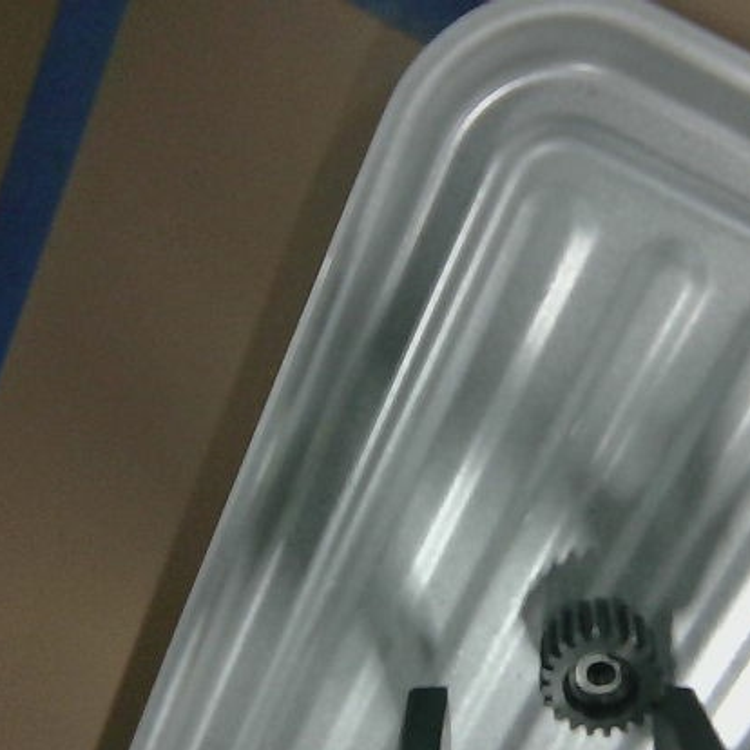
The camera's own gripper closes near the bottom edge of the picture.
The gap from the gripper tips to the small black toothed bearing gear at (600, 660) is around 2.3 cm.
